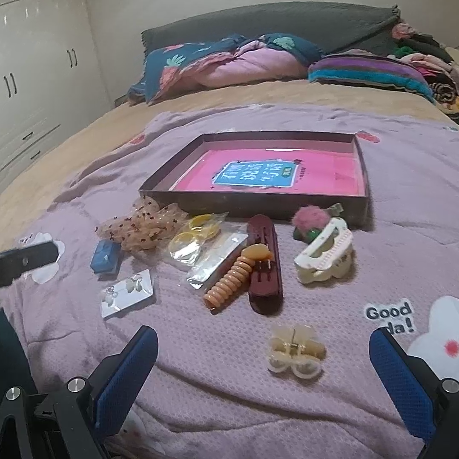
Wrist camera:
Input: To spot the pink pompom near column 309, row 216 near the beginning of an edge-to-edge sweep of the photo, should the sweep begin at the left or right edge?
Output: right
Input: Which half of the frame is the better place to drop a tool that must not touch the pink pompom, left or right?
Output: left
